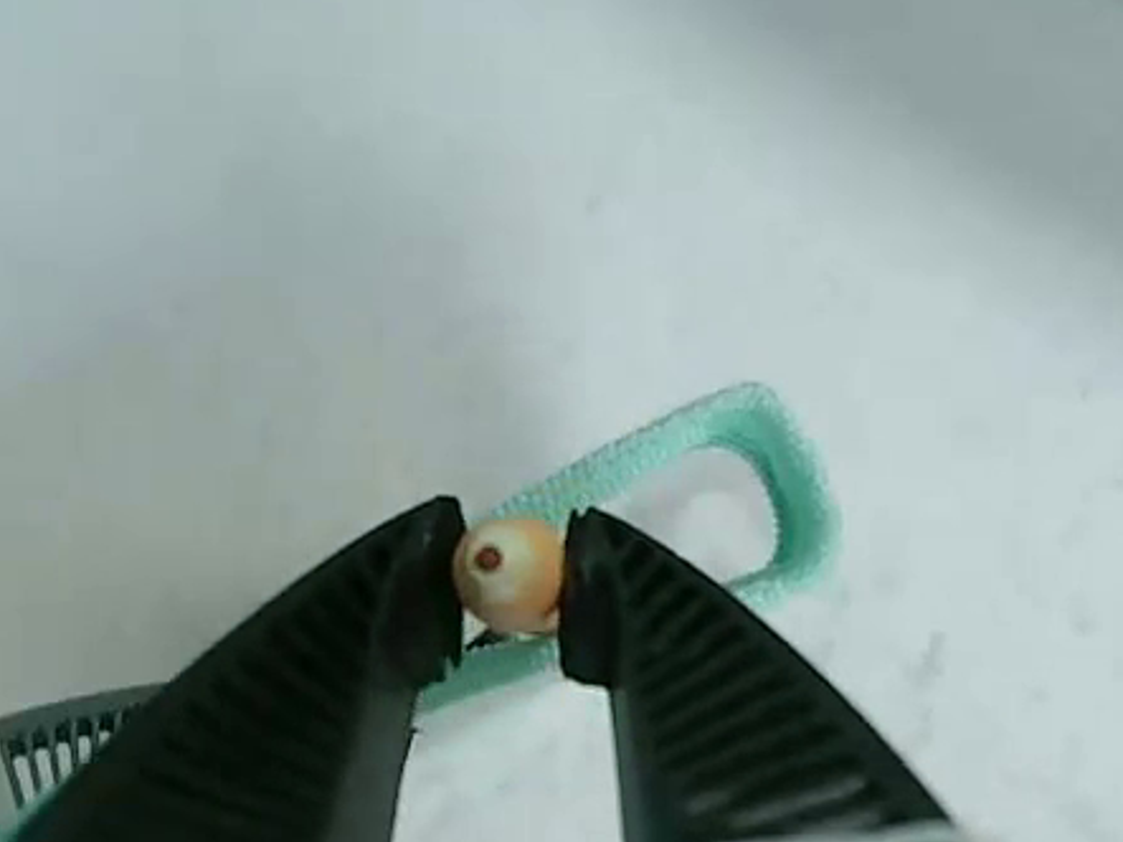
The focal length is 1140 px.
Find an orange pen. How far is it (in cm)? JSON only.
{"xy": [508, 576], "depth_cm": 12.9}
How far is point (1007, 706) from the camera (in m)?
0.322
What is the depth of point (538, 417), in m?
0.349
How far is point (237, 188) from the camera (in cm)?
37.5
